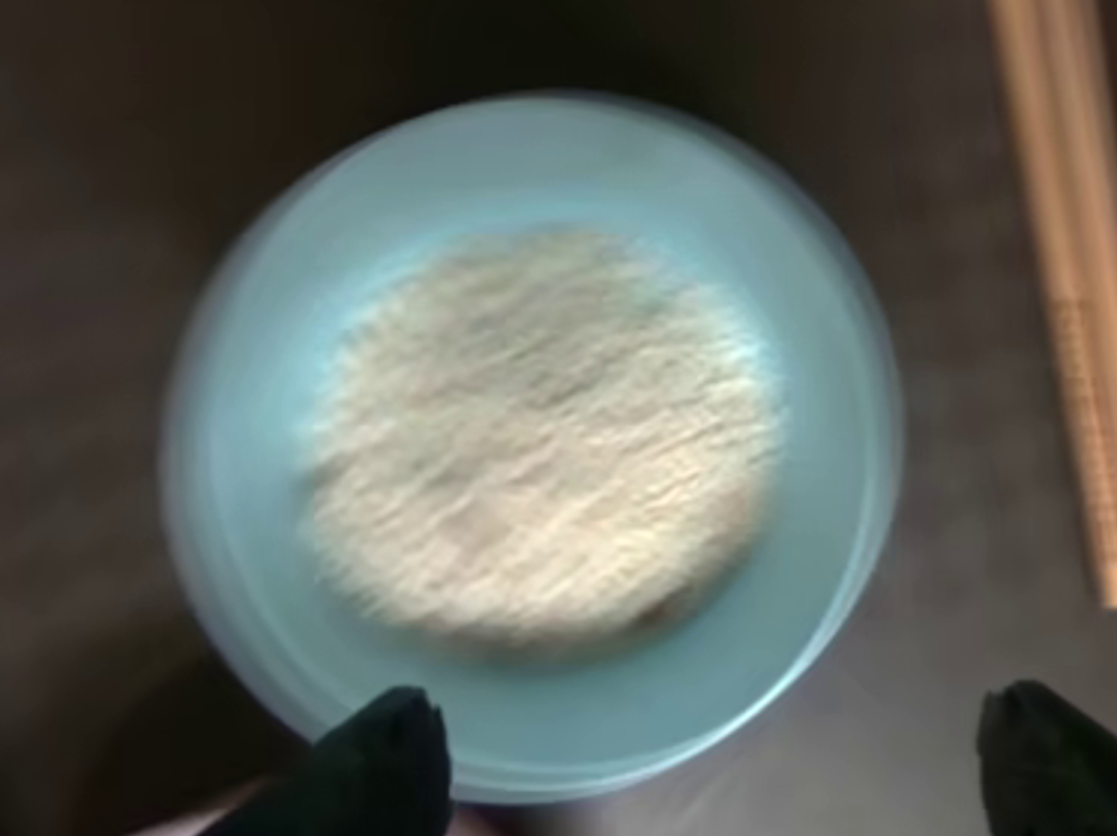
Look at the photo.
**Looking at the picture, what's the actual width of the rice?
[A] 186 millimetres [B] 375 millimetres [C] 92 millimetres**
[C]

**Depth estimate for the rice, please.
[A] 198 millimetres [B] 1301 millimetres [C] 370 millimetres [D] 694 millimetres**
[A]

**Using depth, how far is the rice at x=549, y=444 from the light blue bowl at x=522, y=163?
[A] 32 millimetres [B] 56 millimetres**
[B]

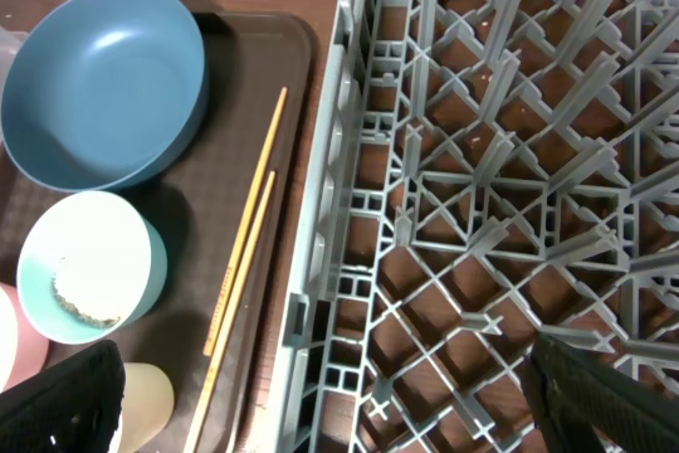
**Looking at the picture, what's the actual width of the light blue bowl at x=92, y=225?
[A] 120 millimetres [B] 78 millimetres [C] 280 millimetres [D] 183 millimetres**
[A]

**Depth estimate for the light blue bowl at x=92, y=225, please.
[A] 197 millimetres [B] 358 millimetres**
[B]

